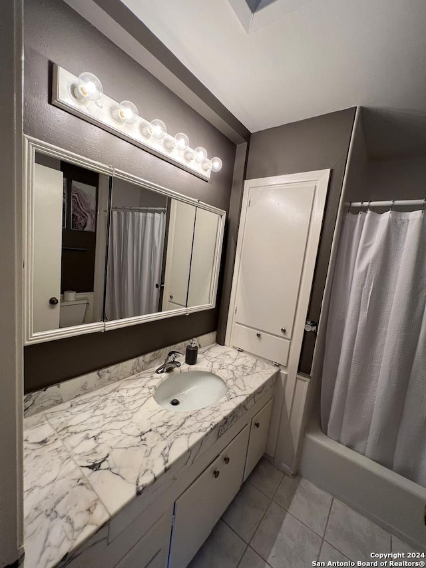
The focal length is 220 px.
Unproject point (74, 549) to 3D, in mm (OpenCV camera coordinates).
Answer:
(-318, 611, 501)

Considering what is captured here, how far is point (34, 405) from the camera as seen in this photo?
86cm

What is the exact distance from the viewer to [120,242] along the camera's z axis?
105cm

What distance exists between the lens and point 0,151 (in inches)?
11.3

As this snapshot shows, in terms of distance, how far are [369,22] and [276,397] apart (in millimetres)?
1891

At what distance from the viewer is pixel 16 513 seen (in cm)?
37

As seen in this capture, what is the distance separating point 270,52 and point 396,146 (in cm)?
125

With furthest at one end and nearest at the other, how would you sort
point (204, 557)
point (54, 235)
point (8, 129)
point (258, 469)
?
point (258, 469) > point (204, 557) > point (54, 235) > point (8, 129)

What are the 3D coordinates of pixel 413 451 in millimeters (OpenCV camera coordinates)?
(1159, 965, 1260)

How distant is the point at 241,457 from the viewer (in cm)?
123

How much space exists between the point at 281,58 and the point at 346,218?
0.90m

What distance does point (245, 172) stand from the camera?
1.60 m

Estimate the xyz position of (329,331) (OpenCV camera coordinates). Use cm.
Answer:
(81, 33, 151)

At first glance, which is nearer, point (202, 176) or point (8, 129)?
point (8, 129)

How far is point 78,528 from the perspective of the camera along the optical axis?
0.54 m

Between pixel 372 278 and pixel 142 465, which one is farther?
pixel 372 278

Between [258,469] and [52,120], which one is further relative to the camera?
[258,469]

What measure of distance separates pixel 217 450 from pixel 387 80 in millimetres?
1891

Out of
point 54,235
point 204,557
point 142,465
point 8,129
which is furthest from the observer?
point 204,557

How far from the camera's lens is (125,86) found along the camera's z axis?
0.97m

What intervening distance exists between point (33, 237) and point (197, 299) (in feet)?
3.18

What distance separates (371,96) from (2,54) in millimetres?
1543

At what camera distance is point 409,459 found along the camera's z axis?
1277 mm
